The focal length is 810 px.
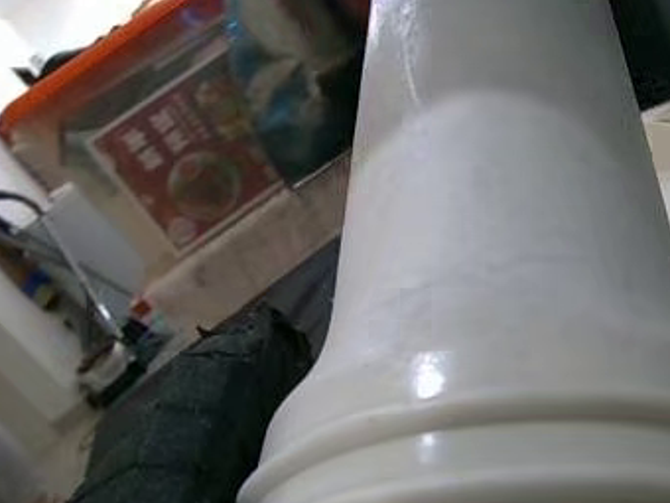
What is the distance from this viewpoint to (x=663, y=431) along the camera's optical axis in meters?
0.060

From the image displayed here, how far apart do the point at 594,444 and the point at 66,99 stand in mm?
1061

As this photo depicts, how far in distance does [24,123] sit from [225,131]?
0.243 m

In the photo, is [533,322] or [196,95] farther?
[196,95]

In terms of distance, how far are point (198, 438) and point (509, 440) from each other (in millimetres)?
26

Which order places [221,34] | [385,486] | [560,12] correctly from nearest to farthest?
[385,486] → [560,12] → [221,34]

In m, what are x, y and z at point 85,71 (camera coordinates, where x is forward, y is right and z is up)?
(1.033, -0.303, 0.220)

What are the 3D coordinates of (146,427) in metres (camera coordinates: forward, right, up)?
(0.073, -0.016, -0.015)

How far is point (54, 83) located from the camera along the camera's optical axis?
103.5cm

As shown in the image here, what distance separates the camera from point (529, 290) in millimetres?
65

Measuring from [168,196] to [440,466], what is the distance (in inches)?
40.77

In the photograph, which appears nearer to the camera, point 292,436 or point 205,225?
point 292,436

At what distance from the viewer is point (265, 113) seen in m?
1.039

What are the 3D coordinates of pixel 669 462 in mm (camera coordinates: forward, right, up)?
(59, 26, -16)

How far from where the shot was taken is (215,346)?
0.088 m

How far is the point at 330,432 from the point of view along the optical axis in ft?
0.208

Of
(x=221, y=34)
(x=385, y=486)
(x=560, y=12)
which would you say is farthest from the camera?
(x=221, y=34)

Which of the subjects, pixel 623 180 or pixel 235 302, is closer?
pixel 623 180

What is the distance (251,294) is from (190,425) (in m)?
1.003

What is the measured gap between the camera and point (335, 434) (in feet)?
0.208

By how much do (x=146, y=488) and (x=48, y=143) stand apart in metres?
1.060

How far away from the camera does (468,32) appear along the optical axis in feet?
0.297

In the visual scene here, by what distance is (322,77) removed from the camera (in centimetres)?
105.5
